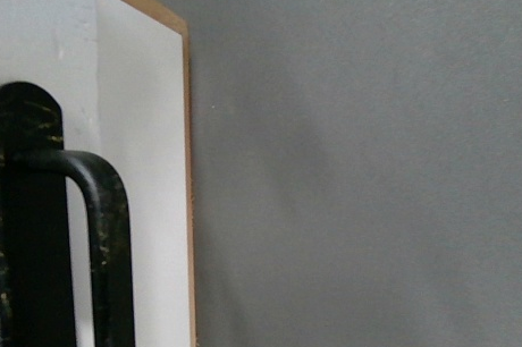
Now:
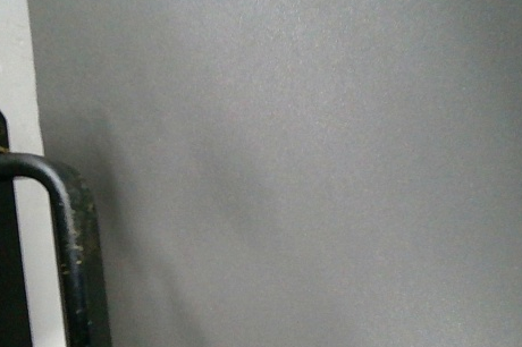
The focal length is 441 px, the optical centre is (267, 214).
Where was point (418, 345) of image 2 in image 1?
out of view
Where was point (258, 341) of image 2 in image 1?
out of view
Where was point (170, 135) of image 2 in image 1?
[521, 96]
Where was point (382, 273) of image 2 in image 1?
out of view
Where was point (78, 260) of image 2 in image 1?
moved
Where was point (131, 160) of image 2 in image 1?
[466, 121]
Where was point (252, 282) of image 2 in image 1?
out of view
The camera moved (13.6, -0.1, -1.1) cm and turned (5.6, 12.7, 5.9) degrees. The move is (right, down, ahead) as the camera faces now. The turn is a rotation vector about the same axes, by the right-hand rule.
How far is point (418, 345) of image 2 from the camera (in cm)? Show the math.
Match in image 1: out of view, so can't triangulate
Depth ~ 27.0 cm
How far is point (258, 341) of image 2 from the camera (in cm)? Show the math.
Match in image 1: out of view, so can't triangulate
Depth ~ 27.6 cm
